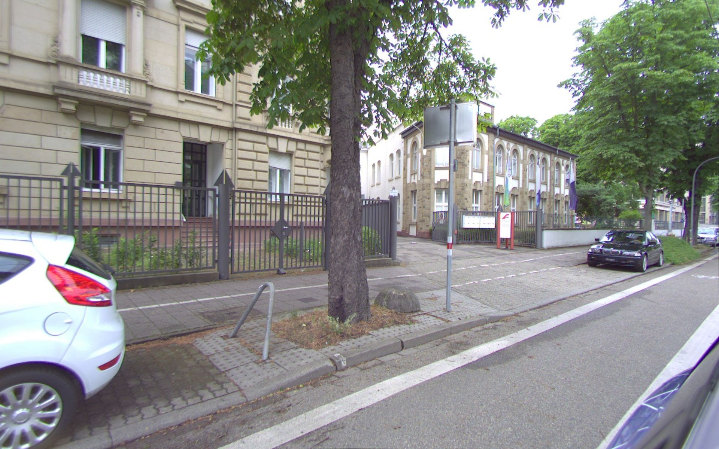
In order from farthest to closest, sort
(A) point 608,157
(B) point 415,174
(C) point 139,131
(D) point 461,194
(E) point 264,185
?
(B) point 415,174
(D) point 461,194
(A) point 608,157
(E) point 264,185
(C) point 139,131

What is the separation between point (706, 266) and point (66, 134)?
22.5 meters

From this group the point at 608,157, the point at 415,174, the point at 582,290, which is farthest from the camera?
the point at 415,174

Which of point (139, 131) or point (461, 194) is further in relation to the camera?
point (461, 194)

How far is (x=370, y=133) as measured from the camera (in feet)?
18.3

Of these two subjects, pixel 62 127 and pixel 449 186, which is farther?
pixel 449 186

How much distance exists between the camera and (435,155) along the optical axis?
83.0ft

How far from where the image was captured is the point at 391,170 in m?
33.5

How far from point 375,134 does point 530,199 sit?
29.6 m

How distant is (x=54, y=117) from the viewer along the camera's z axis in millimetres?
10887

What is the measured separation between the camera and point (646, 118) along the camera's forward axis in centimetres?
1613

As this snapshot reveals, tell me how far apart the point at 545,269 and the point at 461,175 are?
13.4 meters

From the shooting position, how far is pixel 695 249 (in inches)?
782

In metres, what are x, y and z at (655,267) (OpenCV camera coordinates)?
(11.12, 1.68, 13.72)

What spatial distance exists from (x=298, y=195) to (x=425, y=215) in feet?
55.9

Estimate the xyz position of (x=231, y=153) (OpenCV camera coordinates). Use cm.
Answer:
(-475, -249, 1435)

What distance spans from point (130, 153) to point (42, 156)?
7.26ft

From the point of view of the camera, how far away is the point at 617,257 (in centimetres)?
1279

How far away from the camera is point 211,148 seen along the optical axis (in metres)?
15.6

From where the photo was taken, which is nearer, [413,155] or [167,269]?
[167,269]

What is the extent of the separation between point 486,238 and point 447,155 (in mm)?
6638

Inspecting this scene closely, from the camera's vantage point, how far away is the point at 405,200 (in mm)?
28888

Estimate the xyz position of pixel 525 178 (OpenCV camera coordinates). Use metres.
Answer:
(13.87, -3.28, 30.24)
